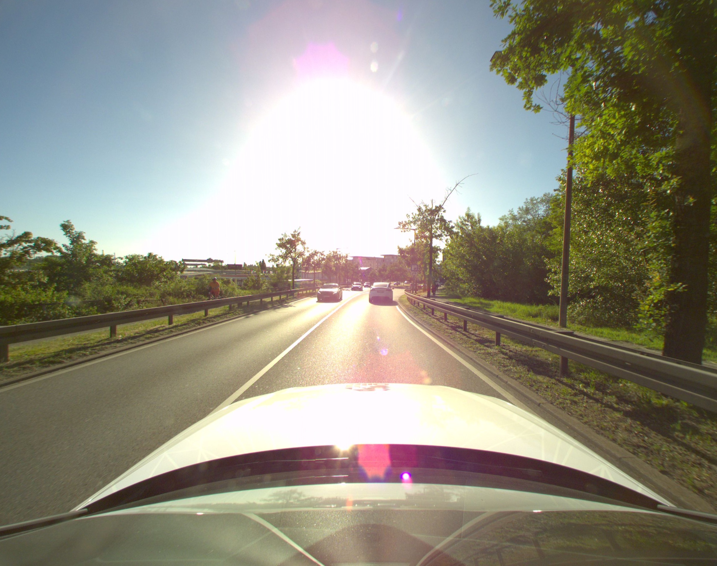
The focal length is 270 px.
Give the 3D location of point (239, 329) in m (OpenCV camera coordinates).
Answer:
(-4.02, 1.55, 8.70)

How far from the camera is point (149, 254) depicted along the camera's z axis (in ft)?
61.3

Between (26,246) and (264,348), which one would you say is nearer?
(264,348)

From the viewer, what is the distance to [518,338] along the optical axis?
4.69 meters

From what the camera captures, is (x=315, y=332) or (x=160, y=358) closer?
(x=160, y=358)

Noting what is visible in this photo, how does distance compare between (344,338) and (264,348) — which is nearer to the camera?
(264,348)

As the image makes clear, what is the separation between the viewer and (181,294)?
52.3 feet

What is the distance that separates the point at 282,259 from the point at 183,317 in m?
16.5

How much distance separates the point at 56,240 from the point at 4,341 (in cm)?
1259

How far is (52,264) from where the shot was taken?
1223 cm

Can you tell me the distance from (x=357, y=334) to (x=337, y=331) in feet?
3.07

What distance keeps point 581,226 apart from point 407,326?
728 cm

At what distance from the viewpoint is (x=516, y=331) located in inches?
191

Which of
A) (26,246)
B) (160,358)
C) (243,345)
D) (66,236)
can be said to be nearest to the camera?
(160,358)

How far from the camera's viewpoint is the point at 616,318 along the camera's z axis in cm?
941

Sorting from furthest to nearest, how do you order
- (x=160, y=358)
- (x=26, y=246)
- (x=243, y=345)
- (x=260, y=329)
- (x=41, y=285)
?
(x=41, y=285) > (x=26, y=246) > (x=260, y=329) > (x=243, y=345) > (x=160, y=358)

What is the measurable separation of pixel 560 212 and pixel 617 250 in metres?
2.28

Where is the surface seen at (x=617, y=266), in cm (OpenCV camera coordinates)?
(1048, -61, 1105)

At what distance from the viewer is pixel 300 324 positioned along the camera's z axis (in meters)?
9.95

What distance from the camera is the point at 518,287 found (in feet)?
71.9

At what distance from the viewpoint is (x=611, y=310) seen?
34.9ft

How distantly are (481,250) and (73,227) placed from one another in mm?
26119

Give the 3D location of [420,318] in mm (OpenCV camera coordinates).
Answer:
(2337, 1487, 10931)
